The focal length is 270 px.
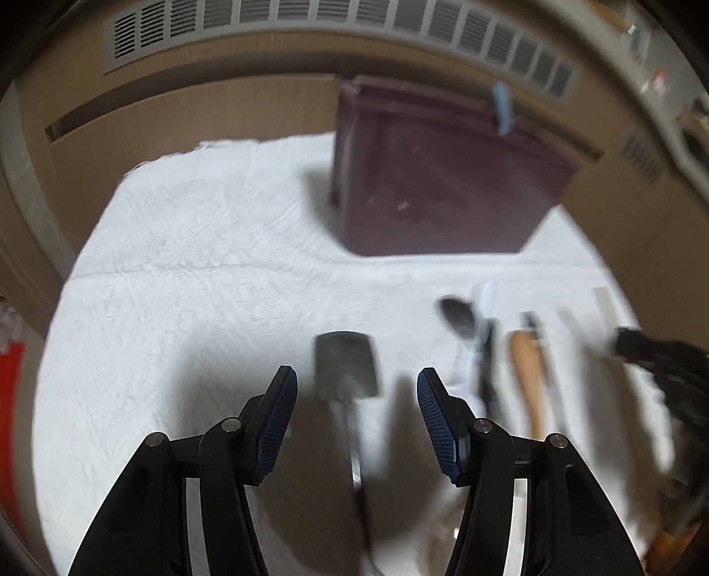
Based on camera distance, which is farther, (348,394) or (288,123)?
(288,123)

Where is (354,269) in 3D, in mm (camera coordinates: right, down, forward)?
(-1, -20, 179)

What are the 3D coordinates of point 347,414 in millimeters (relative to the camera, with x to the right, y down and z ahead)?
(-4, 56, 126)

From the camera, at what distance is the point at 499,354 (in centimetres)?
15.8

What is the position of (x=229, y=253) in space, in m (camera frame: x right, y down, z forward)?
(-0.086, -0.031, 0.171)

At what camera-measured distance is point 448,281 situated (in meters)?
0.187

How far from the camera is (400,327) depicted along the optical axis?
159 mm

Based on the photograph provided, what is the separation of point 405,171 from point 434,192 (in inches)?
1.01

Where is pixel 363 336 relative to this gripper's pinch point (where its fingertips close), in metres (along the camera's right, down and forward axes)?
(0.005, -0.014, 0.021)

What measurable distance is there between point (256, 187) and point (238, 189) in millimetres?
16

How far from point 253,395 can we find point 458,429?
3.80 inches

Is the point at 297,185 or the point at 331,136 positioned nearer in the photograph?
the point at 297,185

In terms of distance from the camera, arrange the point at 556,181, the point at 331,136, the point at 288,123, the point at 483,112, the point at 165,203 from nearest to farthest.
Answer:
1. the point at 556,181
2. the point at 483,112
3. the point at 165,203
4. the point at 288,123
5. the point at 331,136

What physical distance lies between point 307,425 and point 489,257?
0.192 meters

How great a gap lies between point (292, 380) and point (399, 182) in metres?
0.116

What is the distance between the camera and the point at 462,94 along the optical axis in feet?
0.792

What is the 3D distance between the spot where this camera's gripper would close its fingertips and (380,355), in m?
0.022

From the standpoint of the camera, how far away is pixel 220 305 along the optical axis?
0.486 feet

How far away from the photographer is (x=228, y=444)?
0.212ft

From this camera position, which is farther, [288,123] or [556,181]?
[288,123]

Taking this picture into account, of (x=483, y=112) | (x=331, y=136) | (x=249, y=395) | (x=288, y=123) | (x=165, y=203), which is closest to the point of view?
(x=249, y=395)

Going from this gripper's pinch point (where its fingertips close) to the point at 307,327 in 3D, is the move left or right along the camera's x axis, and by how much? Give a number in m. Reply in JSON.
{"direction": "left", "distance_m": 0.026}

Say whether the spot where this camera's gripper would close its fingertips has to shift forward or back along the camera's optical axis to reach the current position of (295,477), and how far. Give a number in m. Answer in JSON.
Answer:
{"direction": "back", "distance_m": 0.027}

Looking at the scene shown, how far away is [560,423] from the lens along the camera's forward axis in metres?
0.132

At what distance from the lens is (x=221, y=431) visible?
69mm

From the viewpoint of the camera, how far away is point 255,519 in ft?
0.287
